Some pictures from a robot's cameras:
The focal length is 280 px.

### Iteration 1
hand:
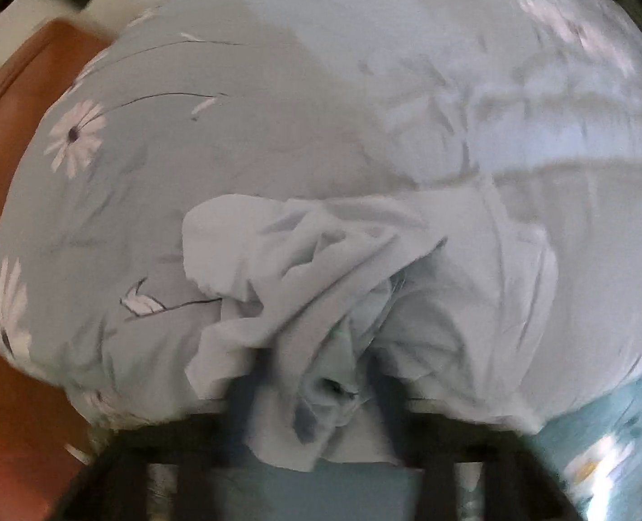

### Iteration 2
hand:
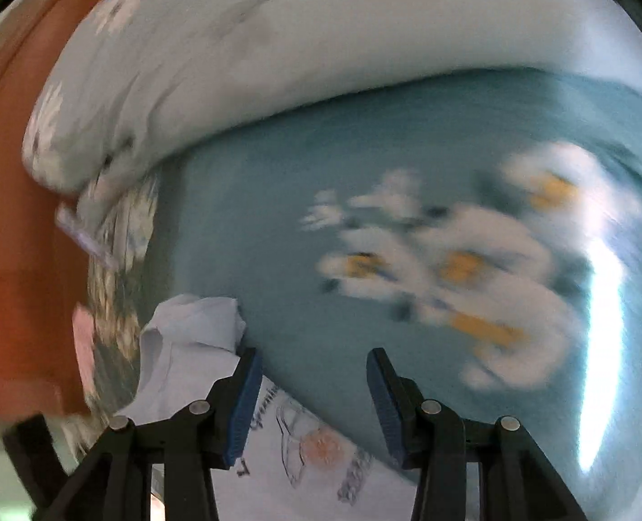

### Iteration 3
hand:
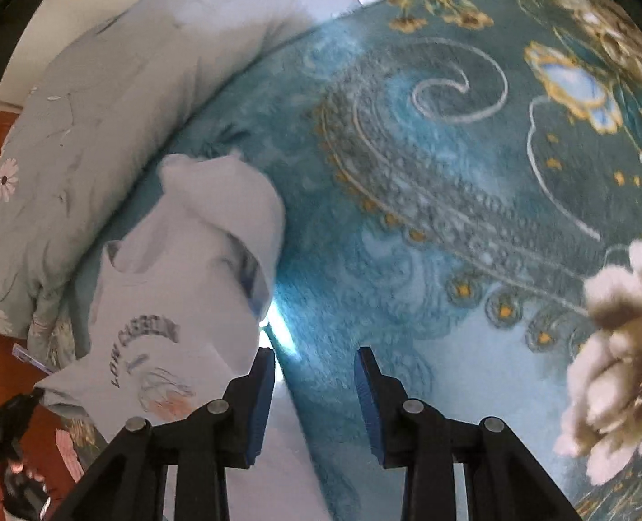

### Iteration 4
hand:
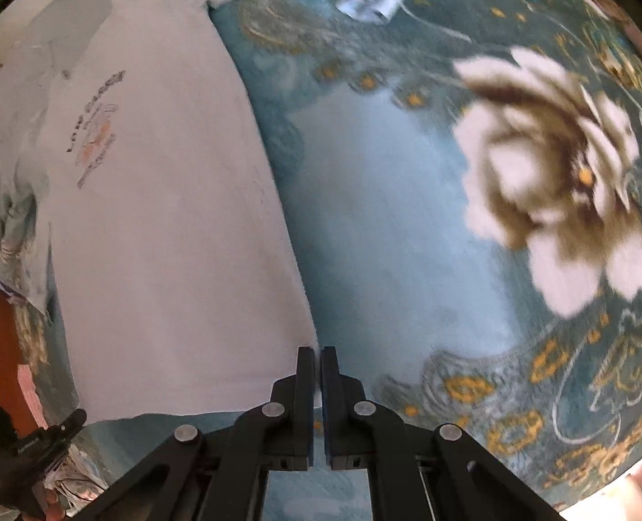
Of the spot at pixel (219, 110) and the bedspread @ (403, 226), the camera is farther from the spot at pixel (219, 110).
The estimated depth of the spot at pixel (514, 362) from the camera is 90 mm.
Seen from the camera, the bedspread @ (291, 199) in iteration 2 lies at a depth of 190 mm.
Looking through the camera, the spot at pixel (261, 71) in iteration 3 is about 202 mm away.
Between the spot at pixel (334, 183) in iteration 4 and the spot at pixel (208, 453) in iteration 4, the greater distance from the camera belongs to the spot at pixel (334, 183) in iteration 4.
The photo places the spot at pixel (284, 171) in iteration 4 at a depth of 135 mm.
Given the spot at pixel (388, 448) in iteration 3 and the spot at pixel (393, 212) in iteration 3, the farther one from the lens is the spot at pixel (393, 212) in iteration 3.
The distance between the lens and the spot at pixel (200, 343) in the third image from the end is 180 mm.
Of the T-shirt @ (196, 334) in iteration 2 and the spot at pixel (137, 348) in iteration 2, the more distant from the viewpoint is the spot at pixel (137, 348) in iteration 2.
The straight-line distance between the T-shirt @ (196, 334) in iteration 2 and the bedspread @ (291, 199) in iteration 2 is 117 mm.
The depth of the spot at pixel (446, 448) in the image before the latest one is 53 mm.
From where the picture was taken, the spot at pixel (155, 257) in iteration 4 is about 152 mm away.
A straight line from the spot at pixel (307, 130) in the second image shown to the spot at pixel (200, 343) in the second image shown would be 172 mm long.
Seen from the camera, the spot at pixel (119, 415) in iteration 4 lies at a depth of 162 mm.
